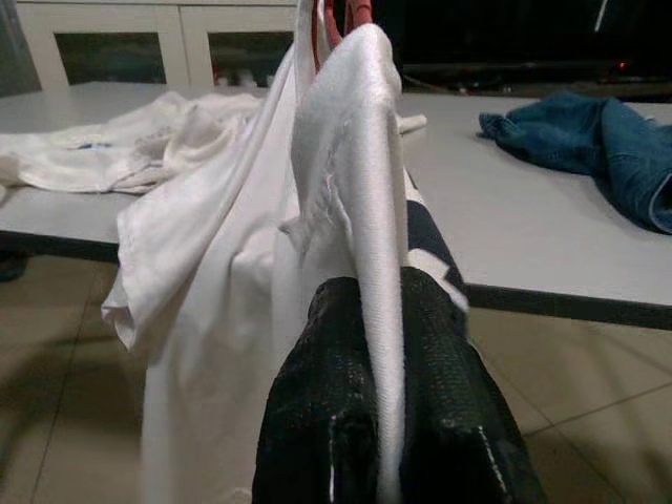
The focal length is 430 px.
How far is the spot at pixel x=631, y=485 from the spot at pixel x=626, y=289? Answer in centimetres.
90
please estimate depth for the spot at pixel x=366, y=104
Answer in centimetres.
7
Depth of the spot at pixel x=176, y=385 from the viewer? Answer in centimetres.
29
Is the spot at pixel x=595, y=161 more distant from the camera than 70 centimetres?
no
